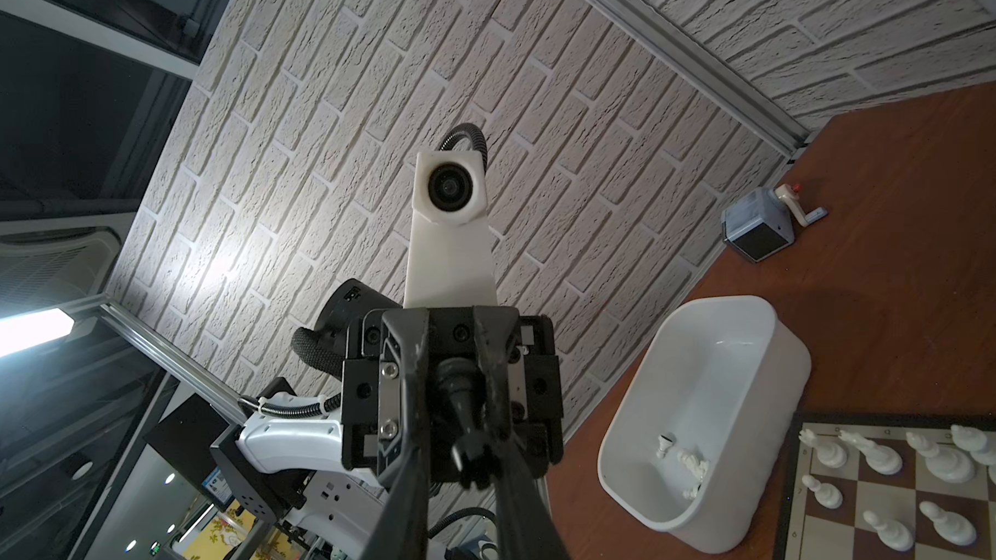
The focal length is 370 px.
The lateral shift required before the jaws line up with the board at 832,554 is 26.4 centimetres right.
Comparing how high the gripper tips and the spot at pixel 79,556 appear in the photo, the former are higher.
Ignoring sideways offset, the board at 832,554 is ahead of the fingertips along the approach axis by 7.9 centimetres.
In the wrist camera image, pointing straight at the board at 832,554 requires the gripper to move down.
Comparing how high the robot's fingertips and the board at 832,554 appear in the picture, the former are higher.
